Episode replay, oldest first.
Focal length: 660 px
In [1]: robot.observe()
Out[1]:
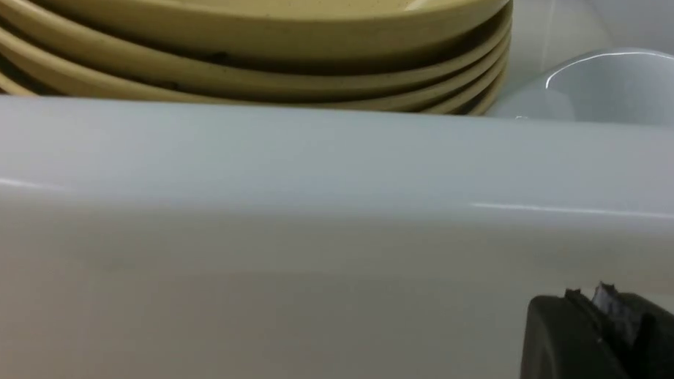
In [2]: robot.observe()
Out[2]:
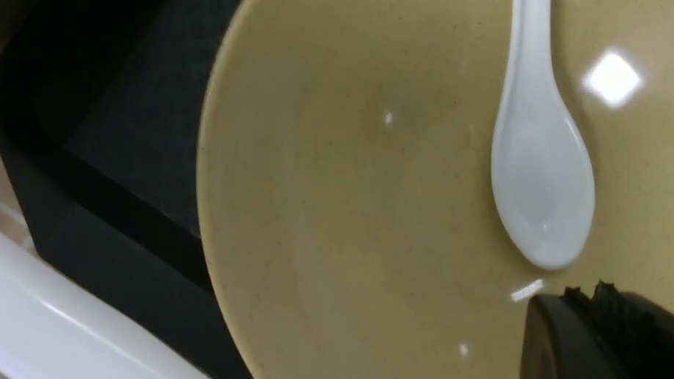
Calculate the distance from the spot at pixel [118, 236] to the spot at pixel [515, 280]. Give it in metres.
Around 0.163 meters.
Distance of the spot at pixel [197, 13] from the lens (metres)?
The spot at pixel [197, 13] sits about 0.305 meters away.
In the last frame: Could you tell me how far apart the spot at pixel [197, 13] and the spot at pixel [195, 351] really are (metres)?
The distance is about 0.151 meters.
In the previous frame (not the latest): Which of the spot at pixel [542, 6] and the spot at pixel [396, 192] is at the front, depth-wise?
The spot at pixel [396, 192] is the nearer one.
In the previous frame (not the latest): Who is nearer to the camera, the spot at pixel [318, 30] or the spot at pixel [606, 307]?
The closer one is the spot at pixel [606, 307].
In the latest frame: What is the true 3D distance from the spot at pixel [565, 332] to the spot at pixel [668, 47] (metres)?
Straight line: 0.194 meters.
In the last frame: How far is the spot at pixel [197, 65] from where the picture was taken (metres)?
About 0.303 meters from the camera.
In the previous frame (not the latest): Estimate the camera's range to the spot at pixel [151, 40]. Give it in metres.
0.168 meters.
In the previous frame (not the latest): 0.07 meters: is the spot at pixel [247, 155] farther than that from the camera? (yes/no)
yes
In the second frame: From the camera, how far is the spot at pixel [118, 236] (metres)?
About 0.268 meters.
